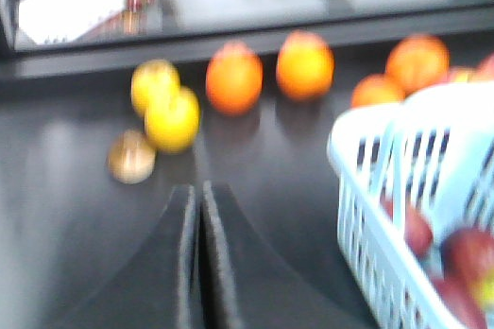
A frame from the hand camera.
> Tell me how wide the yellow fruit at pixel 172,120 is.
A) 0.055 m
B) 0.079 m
B) 0.079 m
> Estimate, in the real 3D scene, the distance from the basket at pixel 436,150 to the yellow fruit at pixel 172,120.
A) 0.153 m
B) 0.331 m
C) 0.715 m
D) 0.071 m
B) 0.331 m
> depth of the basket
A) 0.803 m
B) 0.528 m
B) 0.528 m
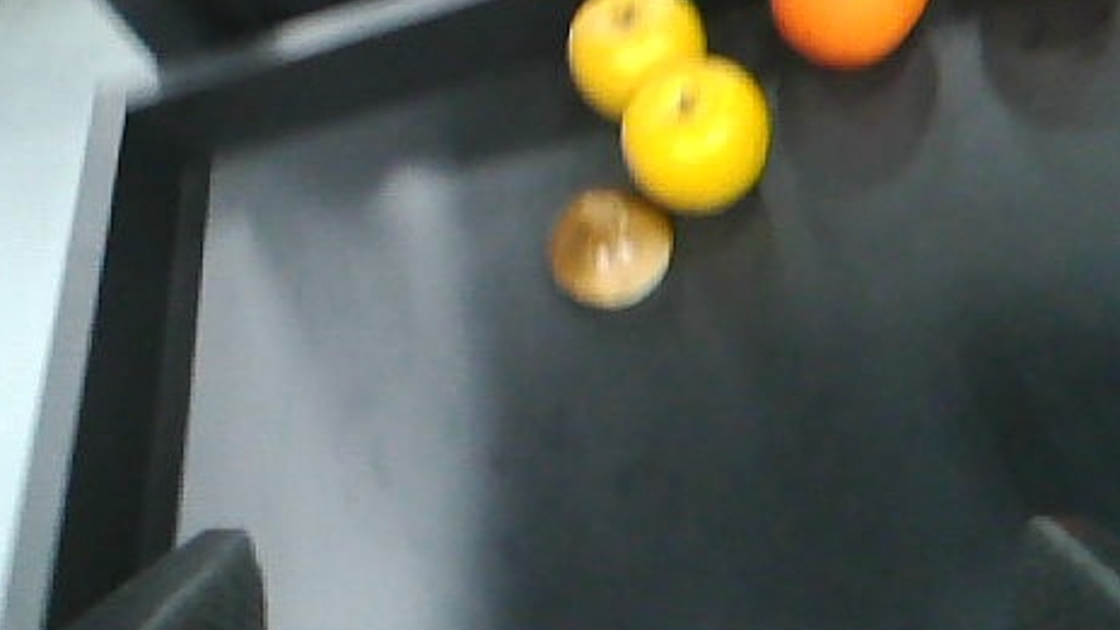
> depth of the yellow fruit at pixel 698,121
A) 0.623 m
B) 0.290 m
A) 0.623 m
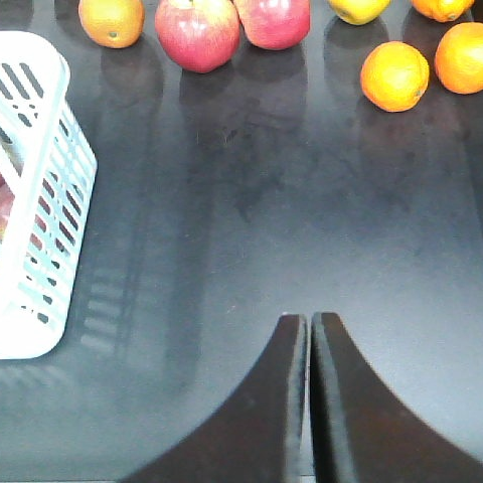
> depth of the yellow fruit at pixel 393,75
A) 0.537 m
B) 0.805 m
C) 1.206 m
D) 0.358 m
A) 0.537 m
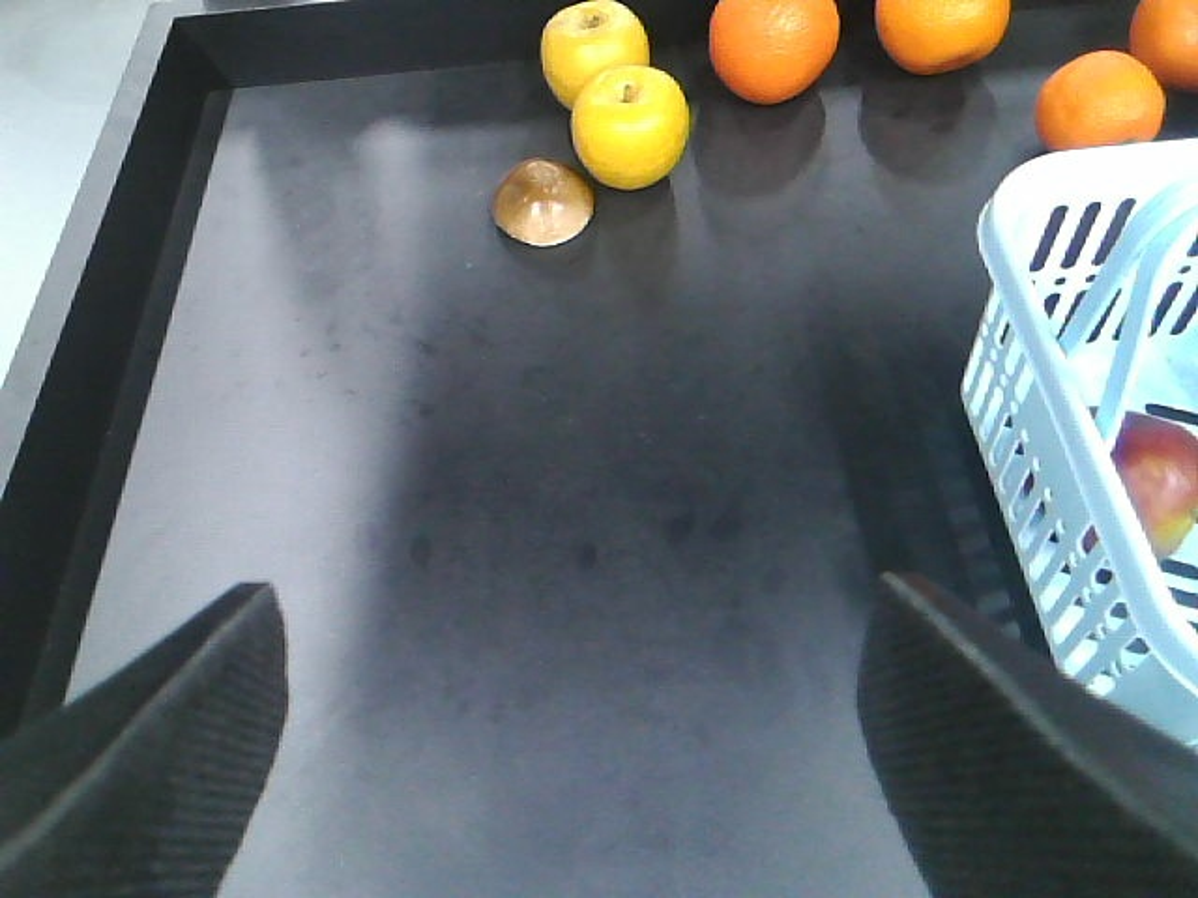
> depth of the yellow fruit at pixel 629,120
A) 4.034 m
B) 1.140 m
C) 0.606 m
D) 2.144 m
C) 0.606 m
